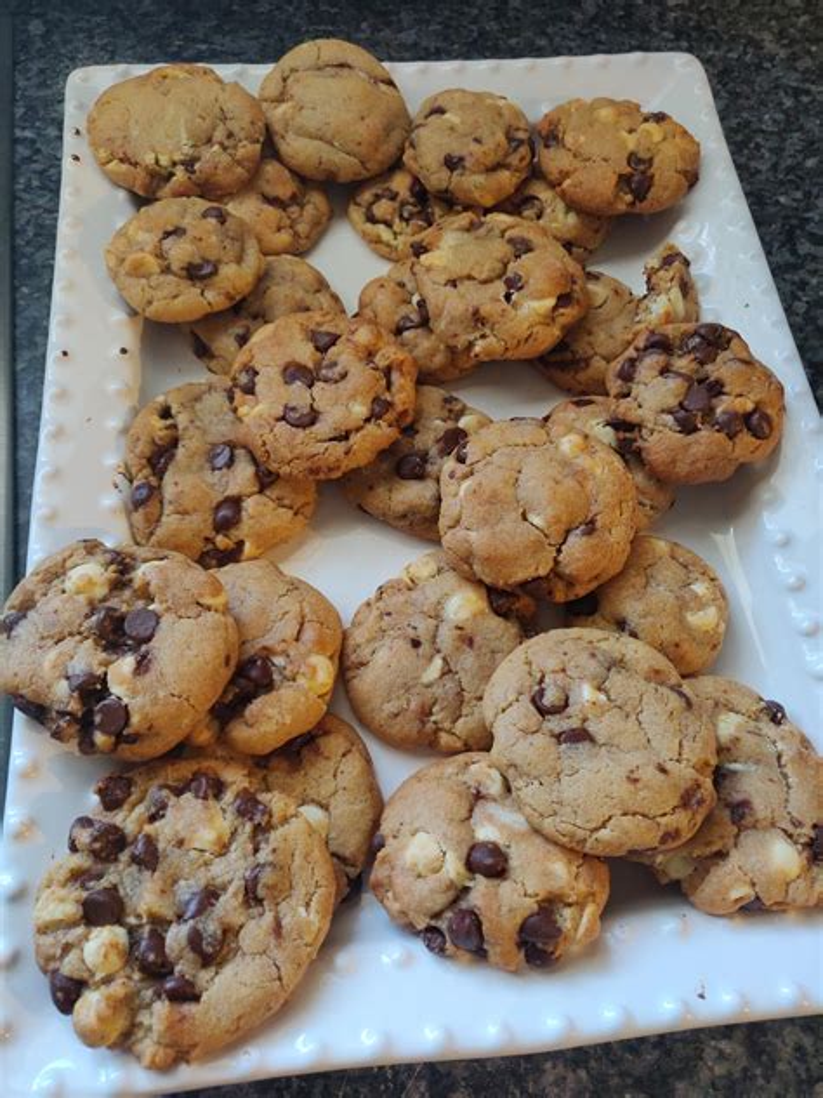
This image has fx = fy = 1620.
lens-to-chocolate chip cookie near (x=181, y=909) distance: 42 cm
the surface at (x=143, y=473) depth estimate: 49 cm
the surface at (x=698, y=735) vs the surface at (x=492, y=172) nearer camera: The surface at (x=698, y=735)
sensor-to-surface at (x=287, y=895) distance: 42 cm
